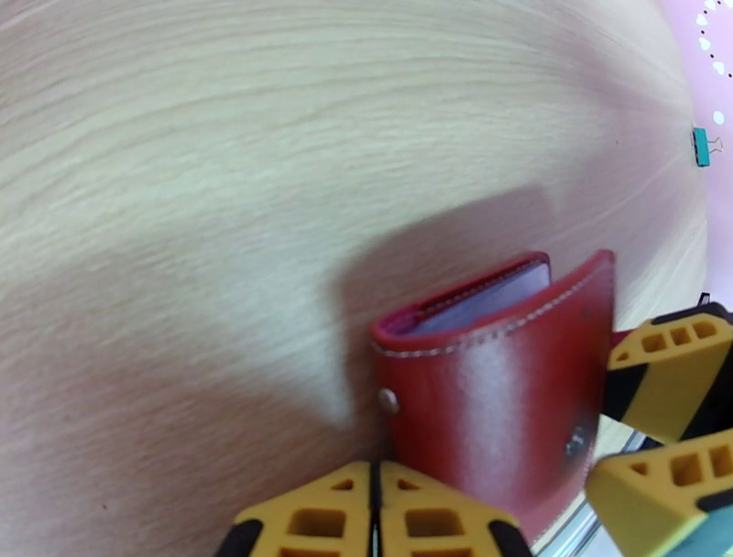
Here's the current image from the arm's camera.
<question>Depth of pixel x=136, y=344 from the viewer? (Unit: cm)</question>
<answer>I'd estimate 6.1 cm.</answer>
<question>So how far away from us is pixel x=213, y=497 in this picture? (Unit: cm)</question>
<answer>Depth: 7.1 cm.</answer>
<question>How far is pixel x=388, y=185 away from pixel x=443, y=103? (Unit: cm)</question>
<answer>Just about 3.0 cm.</answer>
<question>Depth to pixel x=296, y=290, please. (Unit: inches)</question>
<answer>About 3.0 in from the camera.</answer>
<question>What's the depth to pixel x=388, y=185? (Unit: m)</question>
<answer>It's 0.086 m away.</answer>
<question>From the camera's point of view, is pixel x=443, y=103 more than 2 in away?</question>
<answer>yes</answer>
